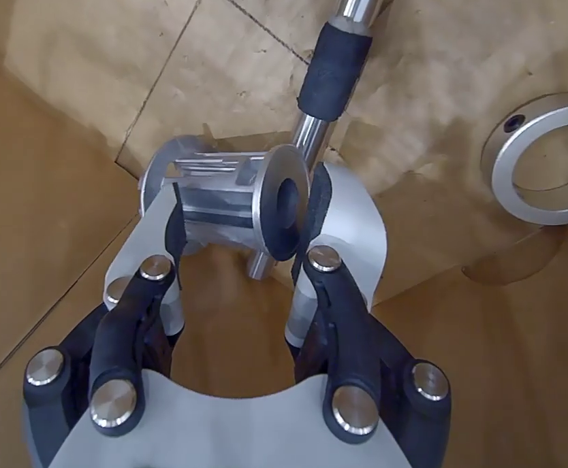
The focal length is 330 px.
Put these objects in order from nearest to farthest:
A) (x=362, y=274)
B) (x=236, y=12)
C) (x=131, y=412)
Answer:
(x=131, y=412), (x=362, y=274), (x=236, y=12)

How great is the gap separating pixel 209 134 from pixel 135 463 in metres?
0.145

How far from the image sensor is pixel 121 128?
0.170 metres

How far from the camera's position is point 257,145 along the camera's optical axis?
0.552ft

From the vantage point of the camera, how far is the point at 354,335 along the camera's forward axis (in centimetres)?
7.3

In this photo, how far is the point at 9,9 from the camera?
13.4 centimetres

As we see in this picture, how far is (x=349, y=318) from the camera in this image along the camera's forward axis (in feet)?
0.247

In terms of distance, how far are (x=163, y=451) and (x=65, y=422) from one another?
0.021 meters

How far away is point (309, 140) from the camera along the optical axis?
0.139 metres

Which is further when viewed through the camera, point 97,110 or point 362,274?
point 97,110

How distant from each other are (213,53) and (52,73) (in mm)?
95

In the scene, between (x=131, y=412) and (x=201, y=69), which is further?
(x=201, y=69)

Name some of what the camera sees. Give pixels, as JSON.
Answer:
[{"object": "flanged spool", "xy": [218, 215]}]

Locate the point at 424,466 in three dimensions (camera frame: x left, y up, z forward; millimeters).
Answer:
(-26, -43, 68)

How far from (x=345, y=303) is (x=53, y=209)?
153mm

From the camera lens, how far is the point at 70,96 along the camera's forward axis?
16.1cm

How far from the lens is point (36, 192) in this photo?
15.1 cm

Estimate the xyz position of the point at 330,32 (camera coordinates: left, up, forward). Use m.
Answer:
(-0.016, 0.071, 0.109)
